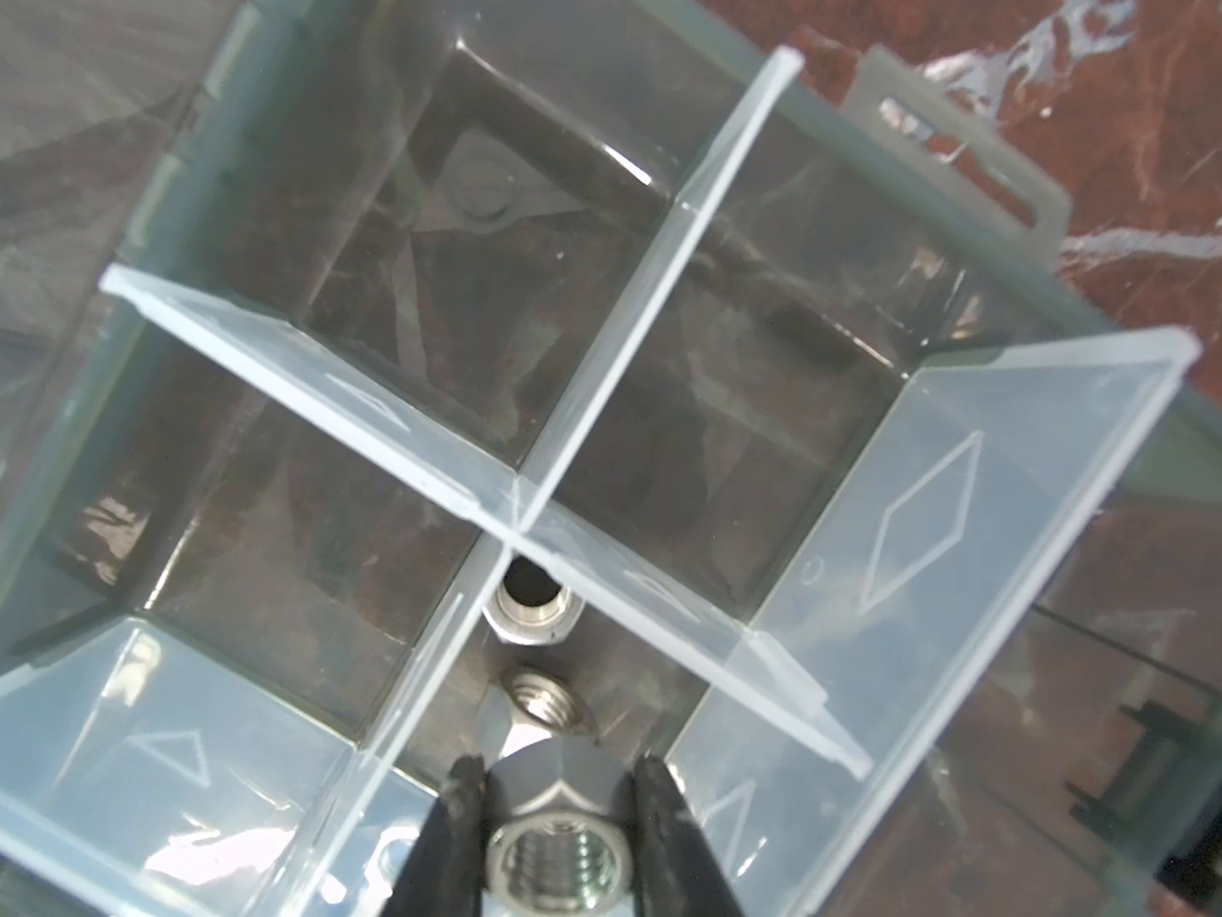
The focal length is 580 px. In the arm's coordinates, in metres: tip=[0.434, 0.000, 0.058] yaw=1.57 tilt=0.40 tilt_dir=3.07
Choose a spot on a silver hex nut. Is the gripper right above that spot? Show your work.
Silver hex nut: pixel (556, 861)
Spot straight below the gripper: (547, 785)
Gap right in the picture ≈ 0.001 m
Gap up in the picture ≈ -0.010 m
Picture right, in the arm's axes = (cos(yaw), sin(yaw)) = (cos(1.57), sin(1.57)) = (0.001, 1.000)
Picture up, in the arm's axes = (-sin(yaw), cos(yaw)) = (-1.000, 0.001)
Move = gap right × picture right + gap up × picture up = 0.001 × (0.001, 1.000) + (-0.010) × (-1.000, 0.001) = (0.010, 0.001) m
Goal = tip + move = (0.434, 0.000) + (0.010, 0.001) = (0.444, 0.001) m
Distance to move = √(0.010² + 0.001²) = 0.010 m
Lined up (within 0.02 m)? 0.010 < 0.02, so yes
